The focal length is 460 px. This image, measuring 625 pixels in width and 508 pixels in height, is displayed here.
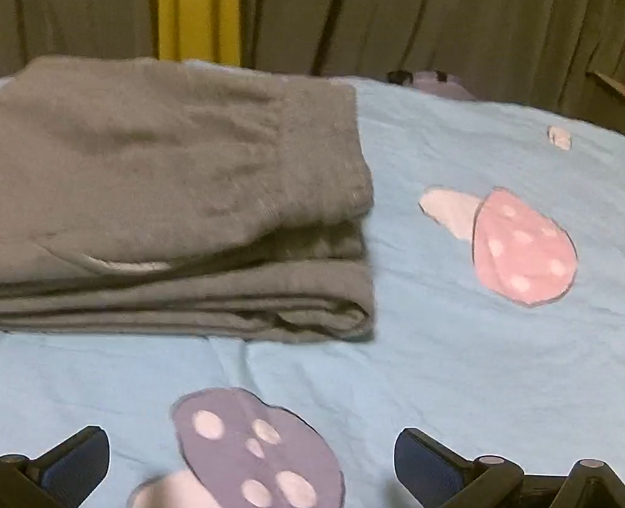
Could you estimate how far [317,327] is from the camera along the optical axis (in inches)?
9.69

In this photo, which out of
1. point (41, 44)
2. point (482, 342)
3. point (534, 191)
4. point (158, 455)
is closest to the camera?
point (158, 455)

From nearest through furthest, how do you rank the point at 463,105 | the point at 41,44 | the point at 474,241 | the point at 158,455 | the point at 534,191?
the point at 158,455, the point at 474,241, the point at 534,191, the point at 463,105, the point at 41,44

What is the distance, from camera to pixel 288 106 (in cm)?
28.5

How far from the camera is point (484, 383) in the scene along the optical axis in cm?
23.9

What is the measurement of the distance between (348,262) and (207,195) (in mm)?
83

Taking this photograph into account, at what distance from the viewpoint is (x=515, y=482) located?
77 mm

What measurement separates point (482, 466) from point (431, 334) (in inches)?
6.82

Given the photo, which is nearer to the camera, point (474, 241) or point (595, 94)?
point (474, 241)

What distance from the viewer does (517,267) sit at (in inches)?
12.53

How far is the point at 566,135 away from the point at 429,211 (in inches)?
12.98

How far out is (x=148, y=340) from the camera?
0.753 feet

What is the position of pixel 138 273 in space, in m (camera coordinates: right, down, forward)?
(-0.084, 0.008, 0.214)

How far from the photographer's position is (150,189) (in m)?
0.253

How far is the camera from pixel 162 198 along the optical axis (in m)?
0.242

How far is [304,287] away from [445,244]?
0.140 m

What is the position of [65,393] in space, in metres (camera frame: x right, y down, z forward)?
(-0.123, 0.067, 0.198)

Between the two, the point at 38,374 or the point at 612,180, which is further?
the point at 612,180

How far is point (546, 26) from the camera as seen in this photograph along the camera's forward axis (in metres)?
1.055

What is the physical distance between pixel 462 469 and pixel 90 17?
1.278 m

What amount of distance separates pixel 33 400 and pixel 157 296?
0.278 ft

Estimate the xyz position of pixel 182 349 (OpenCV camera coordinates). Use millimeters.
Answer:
(-67, 49, 228)

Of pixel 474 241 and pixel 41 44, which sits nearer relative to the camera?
pixel 474 241
